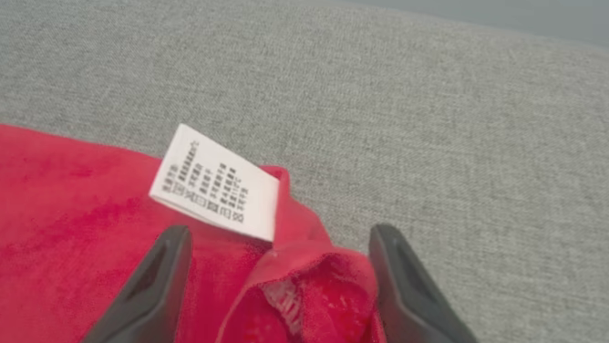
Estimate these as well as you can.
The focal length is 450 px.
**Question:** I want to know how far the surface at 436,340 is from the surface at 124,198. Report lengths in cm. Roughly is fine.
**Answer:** 9

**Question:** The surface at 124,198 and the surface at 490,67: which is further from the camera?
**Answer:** surface at 490,67

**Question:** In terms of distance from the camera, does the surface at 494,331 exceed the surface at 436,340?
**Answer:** Yes

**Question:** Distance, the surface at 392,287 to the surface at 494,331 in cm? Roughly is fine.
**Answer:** 5

